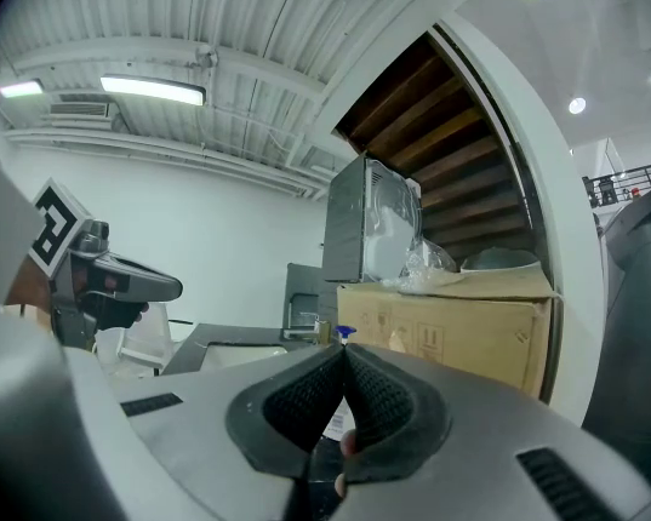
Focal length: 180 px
Prompt: farther from camera: the surface at x=285, y=120 or the surface at x=252, y=207? Reply in plain English.
Response: In terms of distance to the camera, between the surface at x=285, y=120 and the surface at x=252, y=207 the larger belongs to the surface at x=252, y=207.

Prompt: is the surface at x=217, y=161 further away than 15 ft from cam
Yes or no?
Response: No

Prompt: how about the surface at x=439, y=116, is it farther than 2 ft from the camera
Yes or no?
Response: Yes

Prompt: How far is the surface at x=427, y=109 from where the picture was taken? Reply in plain English.
Response: By my estimate, the surface at x=427, y=109 is 3.6 ft from the camera.

